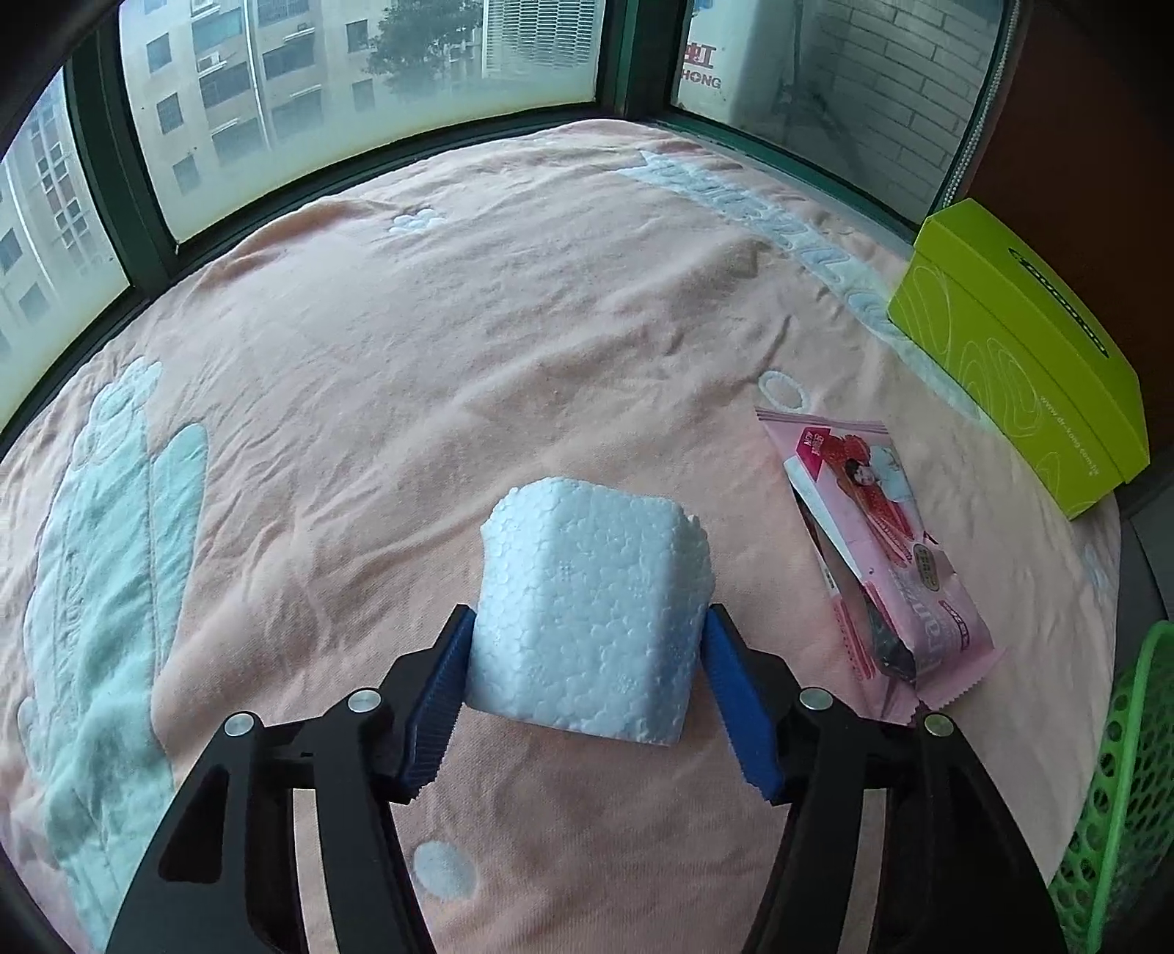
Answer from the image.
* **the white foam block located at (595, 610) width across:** 5.7 cm
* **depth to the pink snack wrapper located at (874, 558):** 12.2 cm
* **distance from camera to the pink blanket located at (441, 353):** 19.1 cm
